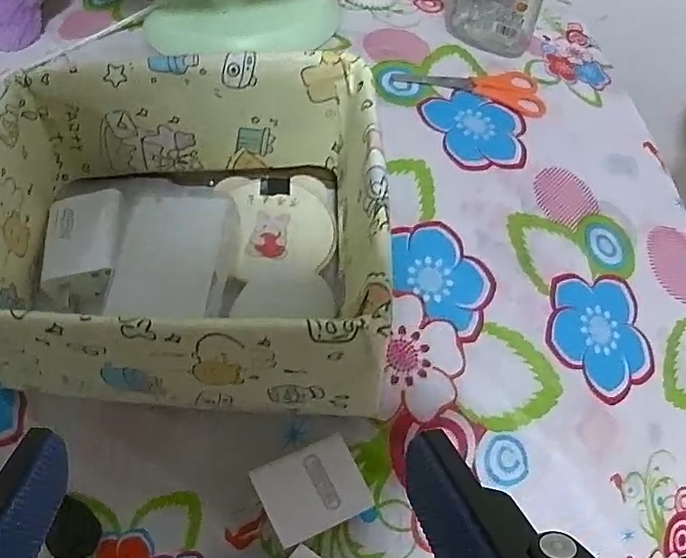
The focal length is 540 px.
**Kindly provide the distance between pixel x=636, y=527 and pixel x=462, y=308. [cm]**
About 16.6 centimeters.

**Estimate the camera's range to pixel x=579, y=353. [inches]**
That's 11.6 inches.

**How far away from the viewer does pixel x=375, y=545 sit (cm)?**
Looks like 23.4 centimeters.

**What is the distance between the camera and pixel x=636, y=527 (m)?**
Its depth is about 0.245 meters.

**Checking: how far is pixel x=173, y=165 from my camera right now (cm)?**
30.5 centimeters, roughly.

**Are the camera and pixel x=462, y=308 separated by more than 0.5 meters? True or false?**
false

